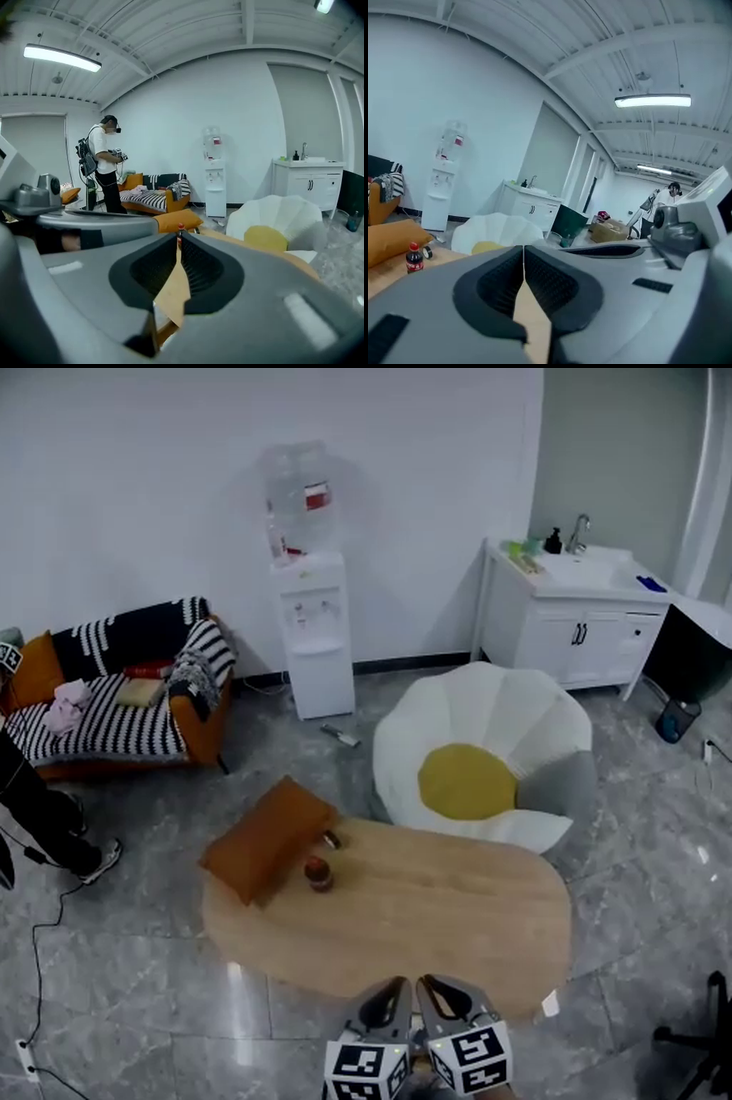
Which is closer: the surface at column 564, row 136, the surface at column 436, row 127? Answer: Between the surface at column 564, row 136 and the surface at column 436, row 127, the one more in the foreground is the surface at column 436, row 127.
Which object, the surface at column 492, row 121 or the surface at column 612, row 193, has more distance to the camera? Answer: In terms of distance to the camera, between the surface at column 492, row 121 and the surface at column 612, row 193 the larger belongs to the surface at column 612, row 193.
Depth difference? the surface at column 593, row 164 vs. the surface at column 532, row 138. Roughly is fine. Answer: Along the optical axis, the surface at column 593, row 164 is offset behind the surface at column 532, row 138 by 178cm.
